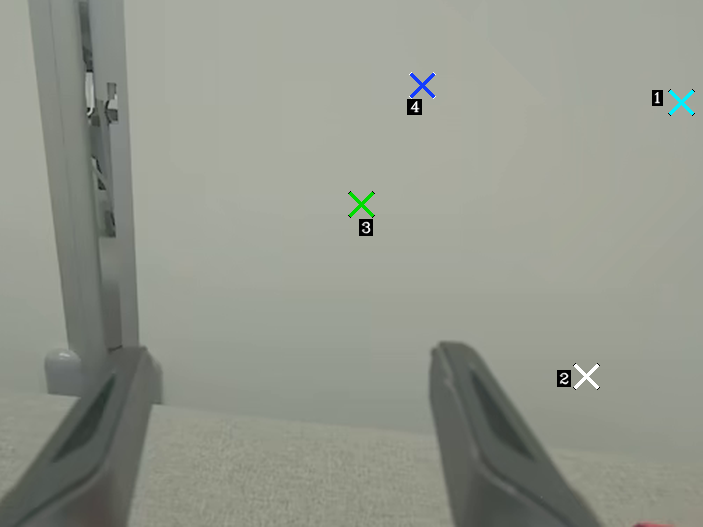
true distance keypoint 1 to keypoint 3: 0.26 meters
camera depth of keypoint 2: 0.65 meters
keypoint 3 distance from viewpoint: 0.60 meters
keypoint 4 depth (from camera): 0.56 meters
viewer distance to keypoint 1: 0.56 meters
